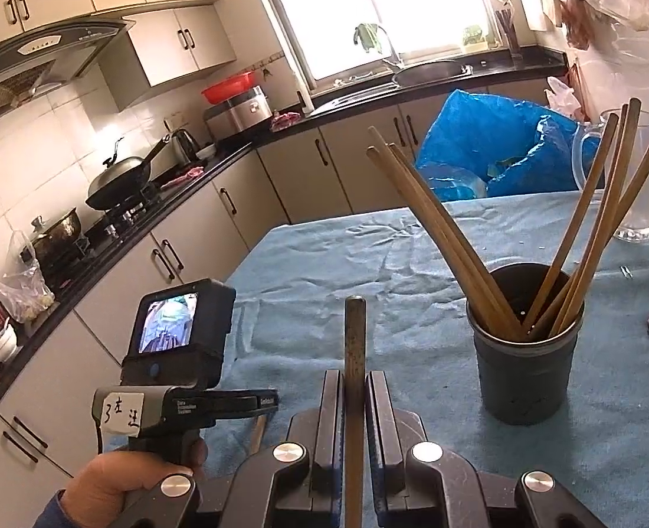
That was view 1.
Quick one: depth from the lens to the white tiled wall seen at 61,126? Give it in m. 1.28
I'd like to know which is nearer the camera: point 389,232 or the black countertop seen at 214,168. point 389,232
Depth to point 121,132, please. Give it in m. 1.61
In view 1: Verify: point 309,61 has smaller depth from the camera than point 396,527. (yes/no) no
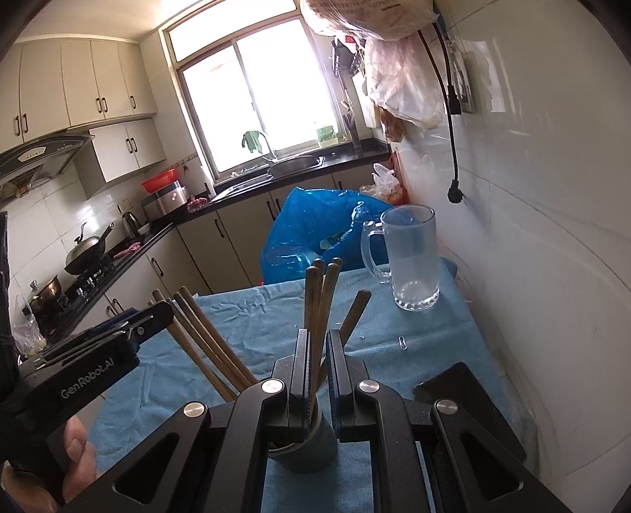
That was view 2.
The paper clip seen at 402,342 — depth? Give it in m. 0.33
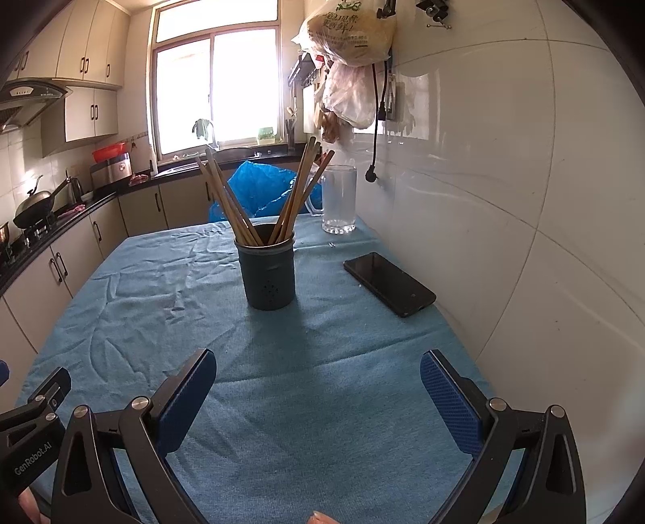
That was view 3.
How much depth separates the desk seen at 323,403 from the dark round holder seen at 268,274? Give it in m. 0.09
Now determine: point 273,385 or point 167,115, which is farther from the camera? point 167,115
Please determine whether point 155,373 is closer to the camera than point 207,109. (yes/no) yes
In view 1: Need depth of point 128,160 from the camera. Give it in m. 1.28
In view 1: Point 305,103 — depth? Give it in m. 1.77
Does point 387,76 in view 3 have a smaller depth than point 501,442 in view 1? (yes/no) no
